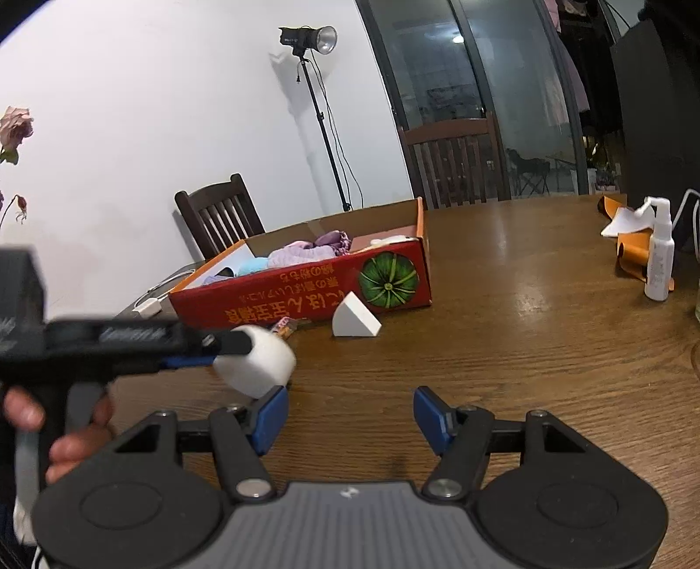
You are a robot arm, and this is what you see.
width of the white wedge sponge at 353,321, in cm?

roughly 4.1 centimetres

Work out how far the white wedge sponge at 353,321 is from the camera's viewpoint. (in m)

roughly 0.297 metres

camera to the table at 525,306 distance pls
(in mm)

roughly 270 millimetres

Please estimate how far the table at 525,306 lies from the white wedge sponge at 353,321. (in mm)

roughly 162 millimetres

